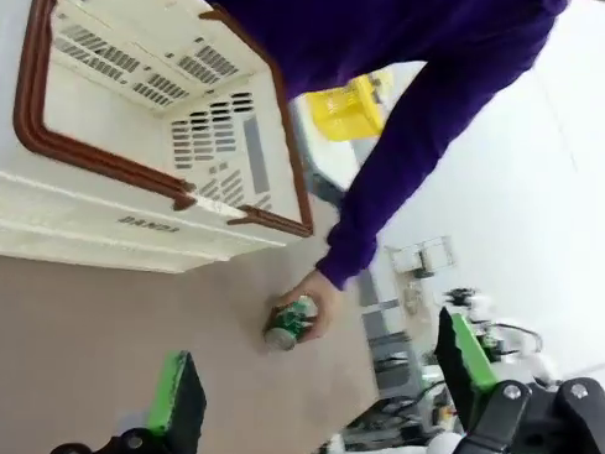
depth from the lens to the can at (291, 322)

About 0.747 metres

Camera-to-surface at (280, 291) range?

About 0.856 metres

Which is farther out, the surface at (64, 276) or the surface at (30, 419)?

The surface at (64, 276)

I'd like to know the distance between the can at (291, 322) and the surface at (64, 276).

About 0.415 metres

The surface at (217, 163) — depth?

About 0.590 metres

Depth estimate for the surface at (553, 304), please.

About 3.715 metres

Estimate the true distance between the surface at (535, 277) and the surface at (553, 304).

About 0.322 metres

